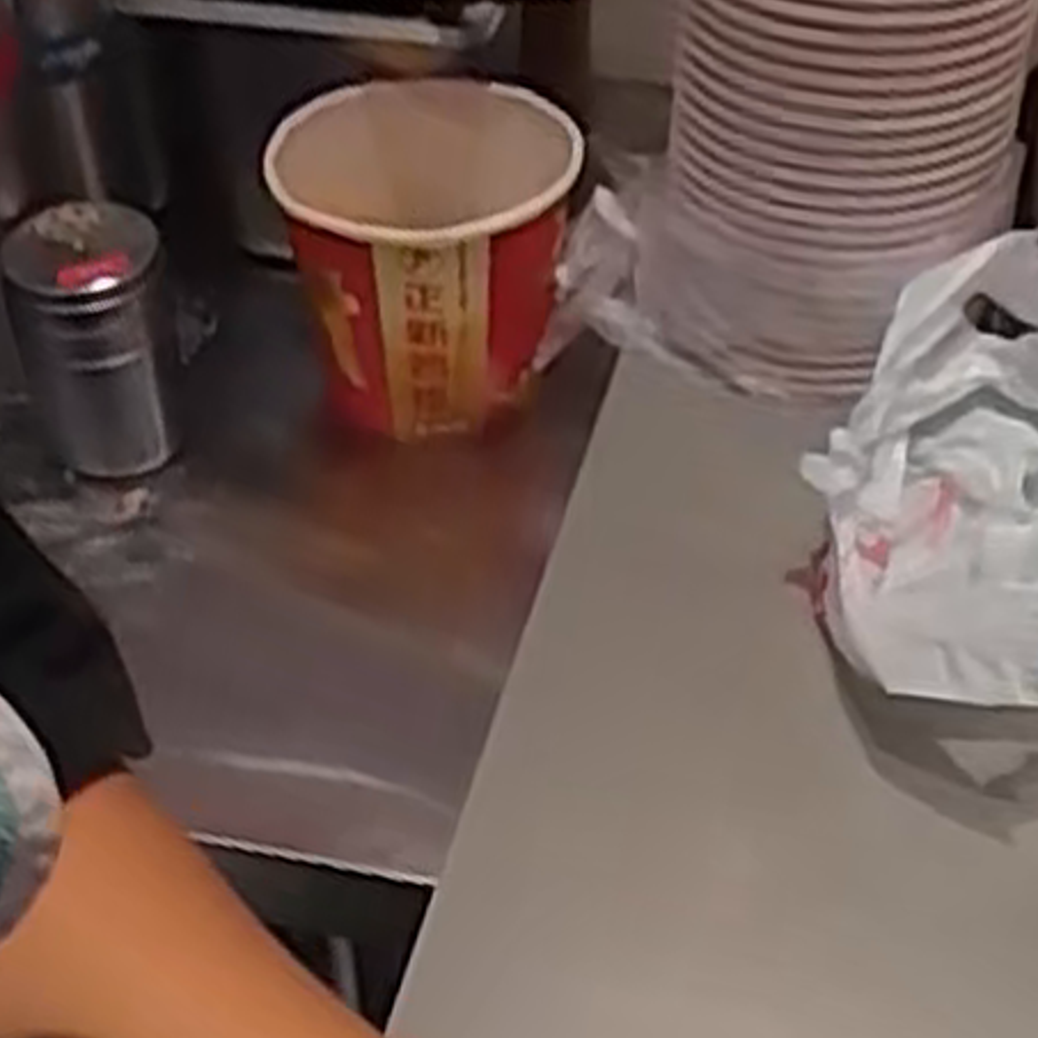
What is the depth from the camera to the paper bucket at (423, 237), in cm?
77.8
